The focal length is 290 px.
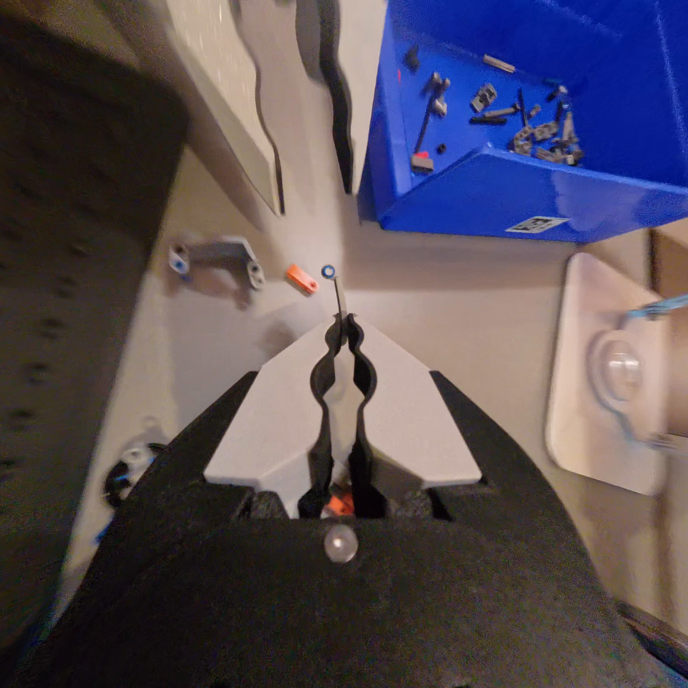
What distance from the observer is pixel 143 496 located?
60mm

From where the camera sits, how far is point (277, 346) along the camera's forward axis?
7.66 inches

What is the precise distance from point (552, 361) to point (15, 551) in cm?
38.7

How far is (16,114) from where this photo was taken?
0.142m

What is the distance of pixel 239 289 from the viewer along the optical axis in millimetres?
189

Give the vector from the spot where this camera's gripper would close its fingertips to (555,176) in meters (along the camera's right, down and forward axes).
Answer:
(0.116, -0.077, 0.006)

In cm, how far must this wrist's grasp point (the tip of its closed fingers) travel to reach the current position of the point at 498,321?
17.8

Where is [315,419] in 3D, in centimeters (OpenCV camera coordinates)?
(-0.8, 2.0, 7.7)

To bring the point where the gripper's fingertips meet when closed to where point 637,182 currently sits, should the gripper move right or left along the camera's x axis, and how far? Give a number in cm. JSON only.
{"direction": "right", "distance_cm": 18.0}

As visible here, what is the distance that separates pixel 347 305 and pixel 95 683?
0.195m

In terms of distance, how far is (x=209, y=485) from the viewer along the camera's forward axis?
6.2 centimetres

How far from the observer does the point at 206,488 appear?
0.201 feet

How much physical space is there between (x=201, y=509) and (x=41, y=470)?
13.7 centimetres

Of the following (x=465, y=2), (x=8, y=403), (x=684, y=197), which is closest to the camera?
(x=8, y=403)

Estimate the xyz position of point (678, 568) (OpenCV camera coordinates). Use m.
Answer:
(0.354, 0.237, 0.305)

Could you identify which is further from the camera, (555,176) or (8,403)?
(555,176)

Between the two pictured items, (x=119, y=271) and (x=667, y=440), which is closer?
(x=119, y=271)

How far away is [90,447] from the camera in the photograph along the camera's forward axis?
14.7cm

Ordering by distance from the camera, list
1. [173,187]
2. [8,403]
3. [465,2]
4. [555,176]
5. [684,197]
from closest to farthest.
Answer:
[8,403] < [555,176] < [173,187] < [684,197] < [465,2]

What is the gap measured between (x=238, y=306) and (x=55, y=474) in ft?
0.395

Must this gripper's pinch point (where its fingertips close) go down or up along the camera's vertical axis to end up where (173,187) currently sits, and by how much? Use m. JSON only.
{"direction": "up", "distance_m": 0.083}

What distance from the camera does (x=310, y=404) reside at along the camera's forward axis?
0.082 meters

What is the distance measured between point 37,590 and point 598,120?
567 millimetres

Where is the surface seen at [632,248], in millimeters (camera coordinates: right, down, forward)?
(347, -115, 347)

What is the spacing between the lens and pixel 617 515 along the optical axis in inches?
11.19

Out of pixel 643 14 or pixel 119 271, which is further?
pixel 643 14

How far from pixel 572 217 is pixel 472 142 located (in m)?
0.115
